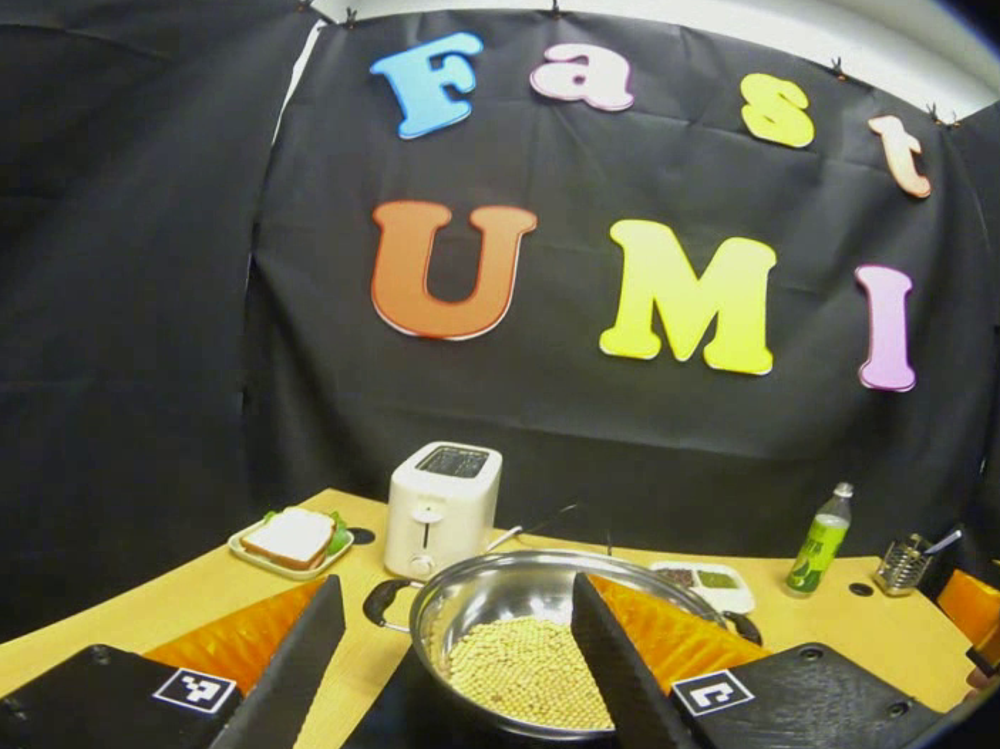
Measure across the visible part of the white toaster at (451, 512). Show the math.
Real size ≈ 12.8 cm
Edge pixels: (388, 504), (493, 518)
Size in pixels = sqrt((493 - 388)^2 + (518 - 504)^2) = 106 px
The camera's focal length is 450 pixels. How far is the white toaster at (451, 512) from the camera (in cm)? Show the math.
Distance = focal length * real size / size in pixels = 450 * 12.8 / 106 = 54.3 cm
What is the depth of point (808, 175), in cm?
61.7
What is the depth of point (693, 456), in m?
0.73
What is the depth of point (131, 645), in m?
0.27
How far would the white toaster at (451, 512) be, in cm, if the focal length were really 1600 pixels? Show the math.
Distance = focal length * real size / size in pixels = 1600 * 12.8 / 106 = 193.2 cm
